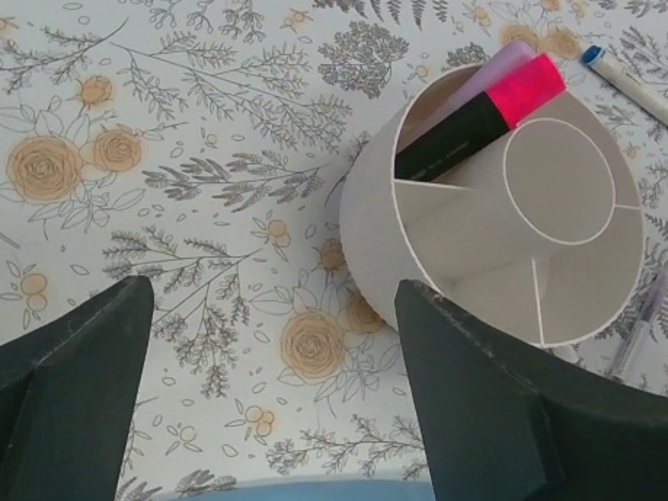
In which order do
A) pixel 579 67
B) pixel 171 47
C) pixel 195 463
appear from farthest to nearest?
pixel 579 67 → pixel 171 47 → pixel 195 463

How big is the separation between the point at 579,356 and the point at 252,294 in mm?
227

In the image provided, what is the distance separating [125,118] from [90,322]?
25.0 cm

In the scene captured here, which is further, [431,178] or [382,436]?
[382,436]

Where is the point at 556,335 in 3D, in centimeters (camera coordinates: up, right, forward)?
(-4.1, 10.7, 29.0)

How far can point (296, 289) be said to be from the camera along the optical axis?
33.9 centimetres

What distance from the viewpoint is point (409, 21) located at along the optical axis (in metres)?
0.415

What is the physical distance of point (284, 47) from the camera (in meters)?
0.373

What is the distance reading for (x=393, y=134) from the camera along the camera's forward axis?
0.277 metres

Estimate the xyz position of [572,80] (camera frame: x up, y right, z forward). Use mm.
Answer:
(133, 186, 458)

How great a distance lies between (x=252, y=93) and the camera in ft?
1.171

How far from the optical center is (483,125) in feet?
0.926

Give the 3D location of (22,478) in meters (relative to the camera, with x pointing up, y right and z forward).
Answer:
(-0.031, -0.042, 0.075)

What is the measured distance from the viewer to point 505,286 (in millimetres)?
307

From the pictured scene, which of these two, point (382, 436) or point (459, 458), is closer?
point (459, 458)

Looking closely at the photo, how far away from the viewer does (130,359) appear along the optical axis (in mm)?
129

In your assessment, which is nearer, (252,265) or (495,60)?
(495,60)

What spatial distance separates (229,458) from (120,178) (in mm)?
166

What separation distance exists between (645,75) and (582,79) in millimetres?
68

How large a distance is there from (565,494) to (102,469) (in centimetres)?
8.4

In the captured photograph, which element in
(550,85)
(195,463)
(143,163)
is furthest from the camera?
(143,163)

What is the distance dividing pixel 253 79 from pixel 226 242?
0.110 meters

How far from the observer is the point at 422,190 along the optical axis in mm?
275
